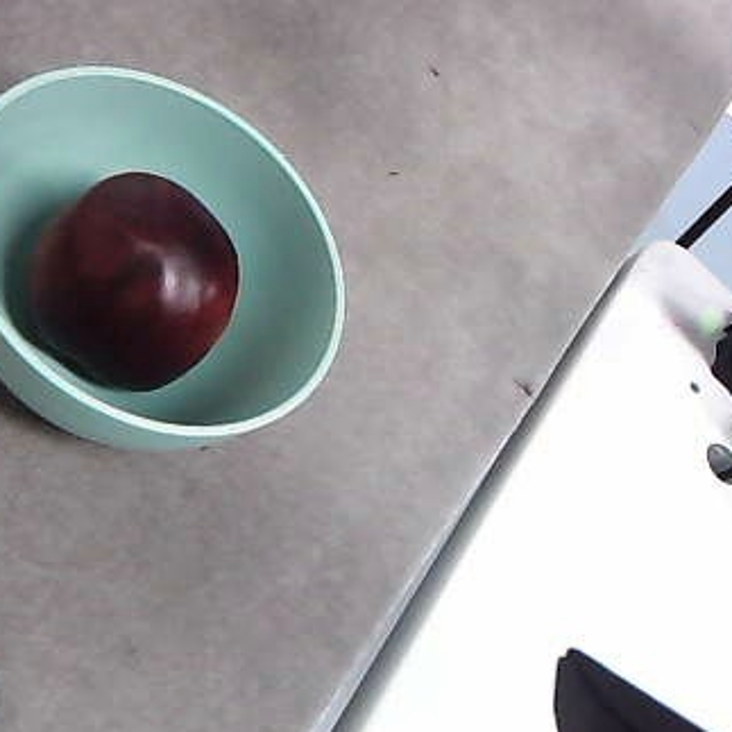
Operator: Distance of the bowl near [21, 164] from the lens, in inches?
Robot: Roughly 12.4 inches.
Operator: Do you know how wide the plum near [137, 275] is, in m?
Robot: Around 0.057 metres, I'd say.
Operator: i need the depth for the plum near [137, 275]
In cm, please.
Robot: The camera is 28.7 centimetres from the plum near [137, 275].
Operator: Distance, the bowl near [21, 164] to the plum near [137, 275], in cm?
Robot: About 6.0 centimetres.
